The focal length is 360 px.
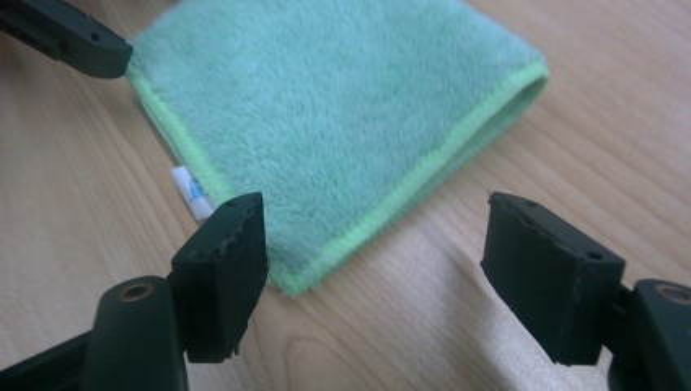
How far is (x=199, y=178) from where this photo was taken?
134 millimetres

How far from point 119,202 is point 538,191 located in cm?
16.2

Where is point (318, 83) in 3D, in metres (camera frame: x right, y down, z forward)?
(-0.010, -0.044, 0.140)

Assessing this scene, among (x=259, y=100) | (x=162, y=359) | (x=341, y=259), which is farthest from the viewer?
(x=259, y=100)

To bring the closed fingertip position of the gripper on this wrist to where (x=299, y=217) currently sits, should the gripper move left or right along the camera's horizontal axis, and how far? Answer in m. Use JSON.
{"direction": "left", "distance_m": 0.024}

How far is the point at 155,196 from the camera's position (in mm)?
141

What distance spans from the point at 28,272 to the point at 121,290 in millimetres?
105

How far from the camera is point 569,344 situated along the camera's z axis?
2.64 inches

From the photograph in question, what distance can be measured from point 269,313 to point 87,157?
10.9 cm

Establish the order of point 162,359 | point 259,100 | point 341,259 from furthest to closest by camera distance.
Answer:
point 259,100, point 341,259, point 162,359

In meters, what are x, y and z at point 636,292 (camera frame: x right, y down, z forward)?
(0.050, 0.017, 0.061)

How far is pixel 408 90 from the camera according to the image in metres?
0.132

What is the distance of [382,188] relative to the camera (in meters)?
0.122

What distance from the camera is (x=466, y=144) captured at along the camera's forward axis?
127mm

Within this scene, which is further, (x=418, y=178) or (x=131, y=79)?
(x=131, y=79)

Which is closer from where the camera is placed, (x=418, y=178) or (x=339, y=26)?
(x=418, y=178)

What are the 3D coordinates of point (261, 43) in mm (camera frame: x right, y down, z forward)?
(-35, -64, 149)

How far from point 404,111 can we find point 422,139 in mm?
13

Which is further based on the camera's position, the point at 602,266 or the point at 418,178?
the point at 418,178

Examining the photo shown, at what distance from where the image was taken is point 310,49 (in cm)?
14.5

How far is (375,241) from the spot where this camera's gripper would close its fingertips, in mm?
16

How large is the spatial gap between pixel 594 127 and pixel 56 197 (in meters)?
0.219

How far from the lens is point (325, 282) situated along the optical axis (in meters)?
0.120

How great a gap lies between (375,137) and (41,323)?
0.134 m

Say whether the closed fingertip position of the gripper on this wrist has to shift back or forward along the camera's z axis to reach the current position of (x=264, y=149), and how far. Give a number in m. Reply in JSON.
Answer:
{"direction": "forward", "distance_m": 0.020}

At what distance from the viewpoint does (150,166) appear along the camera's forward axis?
147 mm

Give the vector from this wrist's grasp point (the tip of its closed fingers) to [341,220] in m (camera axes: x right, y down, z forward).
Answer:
(-0.010, 0.002, 0.007)
